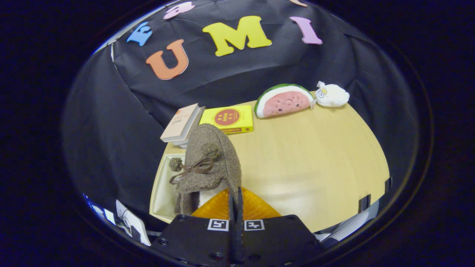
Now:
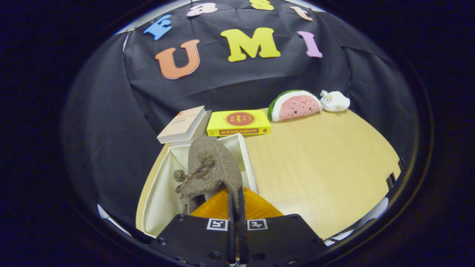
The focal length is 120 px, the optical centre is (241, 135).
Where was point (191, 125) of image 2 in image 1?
[184, 127]
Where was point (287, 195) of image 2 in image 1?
hidden
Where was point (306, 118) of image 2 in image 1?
[295, 114]
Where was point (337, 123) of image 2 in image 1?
[328, 121]
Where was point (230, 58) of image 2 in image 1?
[217, 53]
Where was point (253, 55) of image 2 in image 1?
[241, 47]
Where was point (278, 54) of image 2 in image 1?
[269, 43]
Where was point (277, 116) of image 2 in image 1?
[262, 113]
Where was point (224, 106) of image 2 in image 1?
[218, 99]
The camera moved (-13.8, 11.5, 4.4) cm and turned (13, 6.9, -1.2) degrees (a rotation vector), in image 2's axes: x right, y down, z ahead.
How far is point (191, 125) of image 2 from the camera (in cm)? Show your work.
In image 1: (184, 127)
Lens distortion: small
Corrected for the turn = (184, 127) rotated by (-13, -6.9, 1.2) degrees = (164, 153)
Disparity in y = 153 - 125 = 28 px
Pixels from centre = 153 - 135 = 18 px
Depth = (focal length × move down - pixels from centre × move ahead) / disparity = (120 × 11.5 - 18 × 4.4) / 28 = (1380 - 79.2) / 28 = 1300.8 / 28 = 46.5 cm
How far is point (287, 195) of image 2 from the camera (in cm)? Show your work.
In image 1: hidden, so can't triangulate
Estimated depth ≈ 25.6 cm
